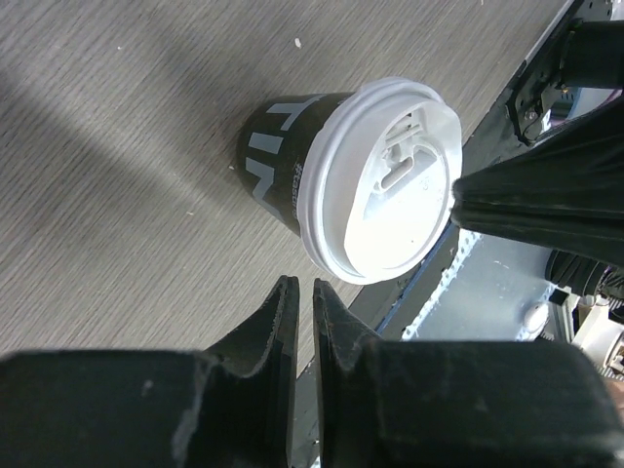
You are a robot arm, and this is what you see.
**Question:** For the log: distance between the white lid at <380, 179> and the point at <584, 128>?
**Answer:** 7.3 centimetres

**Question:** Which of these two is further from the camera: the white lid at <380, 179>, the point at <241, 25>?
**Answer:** the point at <241, 25>

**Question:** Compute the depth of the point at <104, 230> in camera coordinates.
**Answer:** 18.8 centimetres

